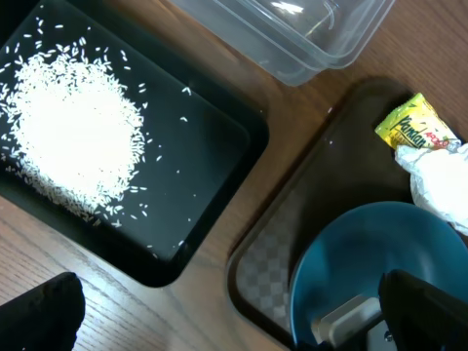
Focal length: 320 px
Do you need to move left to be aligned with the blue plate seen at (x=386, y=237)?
No
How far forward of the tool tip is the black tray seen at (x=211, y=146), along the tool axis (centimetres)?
About 23.5 centimetres, forward only.
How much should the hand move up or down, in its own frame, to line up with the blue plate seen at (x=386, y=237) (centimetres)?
It's 13.7 centimetres down in the gripper's frame.
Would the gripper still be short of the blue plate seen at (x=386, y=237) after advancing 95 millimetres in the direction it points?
Yes
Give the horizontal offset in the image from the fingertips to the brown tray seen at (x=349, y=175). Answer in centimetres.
13.1 centimetres to the right, roughly.
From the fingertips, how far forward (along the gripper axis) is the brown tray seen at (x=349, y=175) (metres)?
About 0.239 metres.
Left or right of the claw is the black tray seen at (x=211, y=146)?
Left.
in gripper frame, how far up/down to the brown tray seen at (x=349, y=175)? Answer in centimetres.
The up/down offset of the brown tray seen at (x=349, y=175) from the tool axis, in the gripper frame, is 7.9 centimetres down.
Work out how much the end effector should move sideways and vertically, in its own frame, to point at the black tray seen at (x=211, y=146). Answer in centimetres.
You'd move 1.9 centimetres to the left and 4.4 centimetres down.
